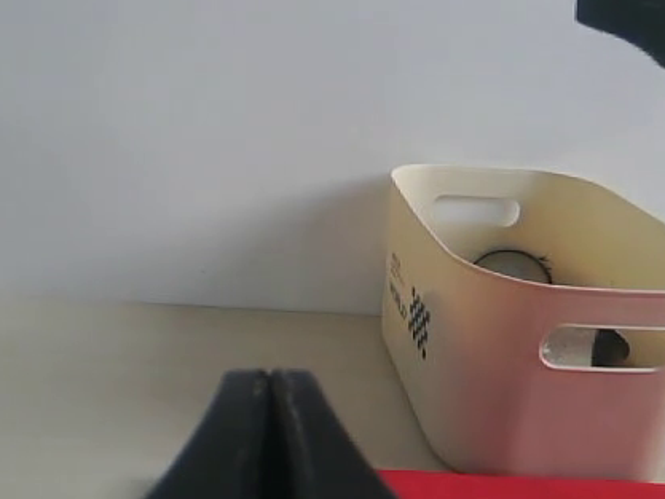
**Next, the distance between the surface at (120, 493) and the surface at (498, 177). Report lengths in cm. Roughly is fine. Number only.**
39

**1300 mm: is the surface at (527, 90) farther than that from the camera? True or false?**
false

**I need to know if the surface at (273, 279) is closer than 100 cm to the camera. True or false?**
true

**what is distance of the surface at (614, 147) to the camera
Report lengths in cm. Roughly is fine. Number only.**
66

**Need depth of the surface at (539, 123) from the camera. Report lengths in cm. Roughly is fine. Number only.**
65

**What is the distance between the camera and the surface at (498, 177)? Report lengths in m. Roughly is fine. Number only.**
0.66

